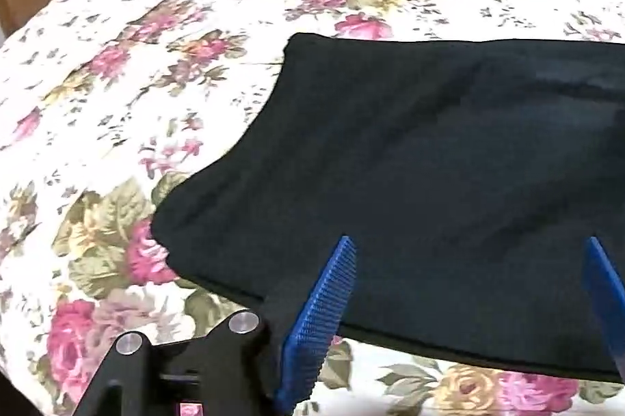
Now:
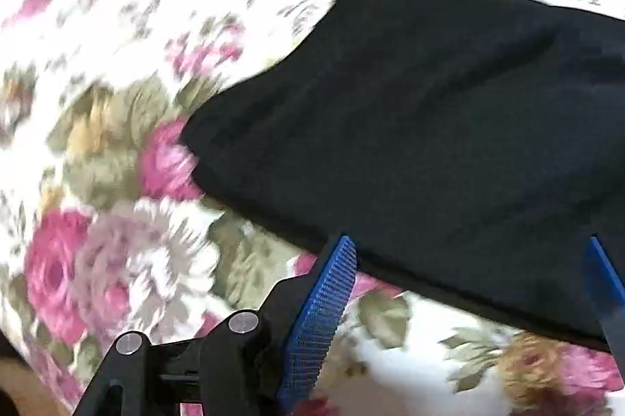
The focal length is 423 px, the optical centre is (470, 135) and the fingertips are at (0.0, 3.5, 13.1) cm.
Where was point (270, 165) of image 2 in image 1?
[233, 238]
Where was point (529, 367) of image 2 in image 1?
[466, 396]
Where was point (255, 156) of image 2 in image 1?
[219, 233]
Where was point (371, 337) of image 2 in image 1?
[321, 379]
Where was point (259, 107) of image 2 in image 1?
[219, 188]
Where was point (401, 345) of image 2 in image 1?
[346, 385]
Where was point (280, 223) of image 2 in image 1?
[241, 291]
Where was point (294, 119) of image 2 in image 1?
[250, 194]
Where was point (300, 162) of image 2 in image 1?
[258, 232]
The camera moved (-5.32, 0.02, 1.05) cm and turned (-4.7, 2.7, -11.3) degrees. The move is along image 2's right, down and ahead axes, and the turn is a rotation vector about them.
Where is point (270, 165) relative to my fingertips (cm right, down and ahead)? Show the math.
Same point in image 1: (233, 238)
Lens distortion: too large to triangulate
Estimated depth ≈ 16.6 cm
Right of the camera ≈ -8.5 cm
Down from the camera ≈ 1.3 cm
Offset = (right, down, depth) − fingertips = (-8.5, 1.3, 16.6) − (0.0, 3.5, 13.1) = (-8.5, -2.2, 3.5) cm
Between the fingers? no
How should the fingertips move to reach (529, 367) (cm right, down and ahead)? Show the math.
Same point in image 1: (466, 396)
Lens distortion: too large to triangulate
Estimated depth ≈ 15.1 cm
Right of the camera ≈ 2.4 cm
Down from the camera ≈ 9.4 cm
Offset = (right, down, depth) − fingertips = (2.4, 9.4, 15.1) − (0.0, 3.5, 13.1) = (2.4, 5.9, 2.0) cm
Between the fingers? no
